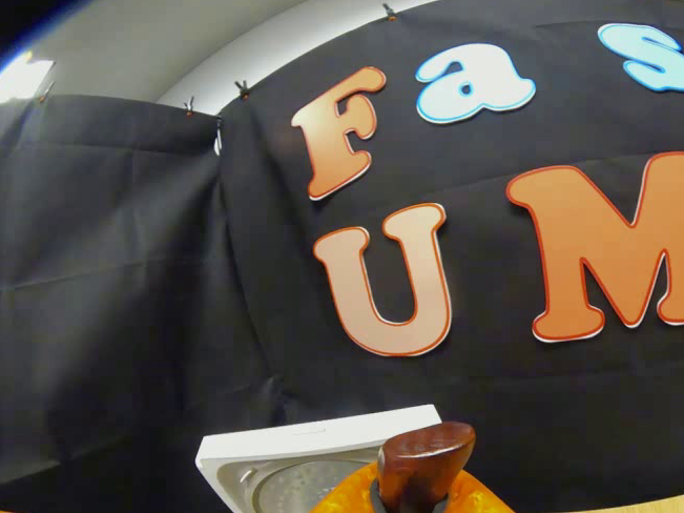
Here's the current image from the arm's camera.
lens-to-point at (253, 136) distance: 39 in.
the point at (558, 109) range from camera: 18 in.
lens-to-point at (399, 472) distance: 3 in.
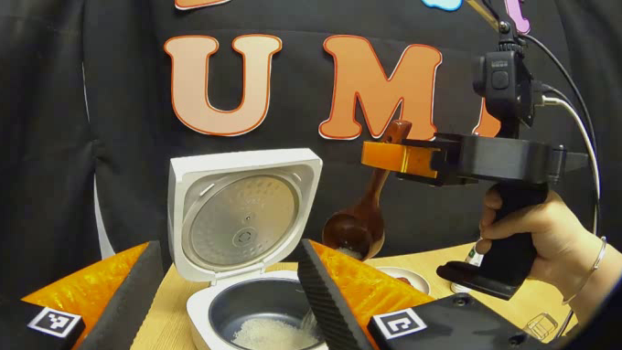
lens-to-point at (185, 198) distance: 13 in.
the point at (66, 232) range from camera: 23 in.
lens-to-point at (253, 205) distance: 17 in.
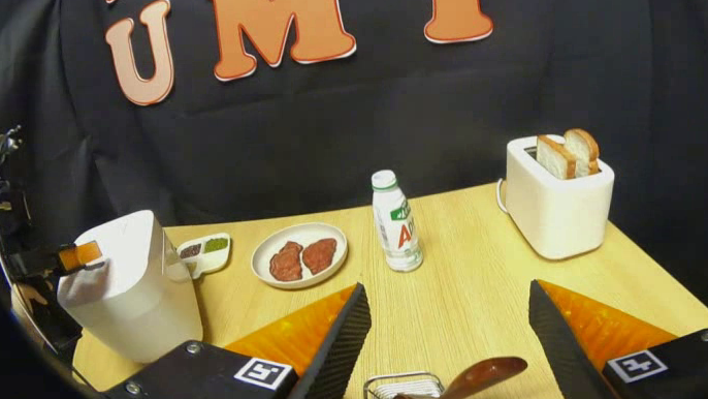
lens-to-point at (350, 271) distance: 23 in.
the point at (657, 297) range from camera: 11 in.
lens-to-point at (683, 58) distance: 17 in.
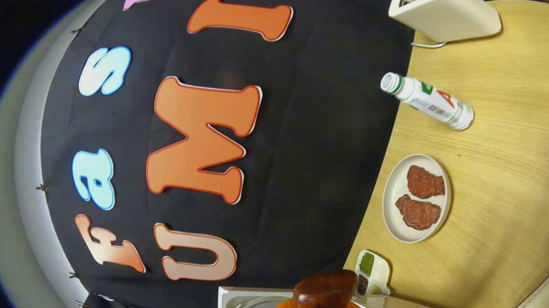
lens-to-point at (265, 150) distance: 25 in.
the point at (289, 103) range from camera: 24 in.
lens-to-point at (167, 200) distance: 26 in.
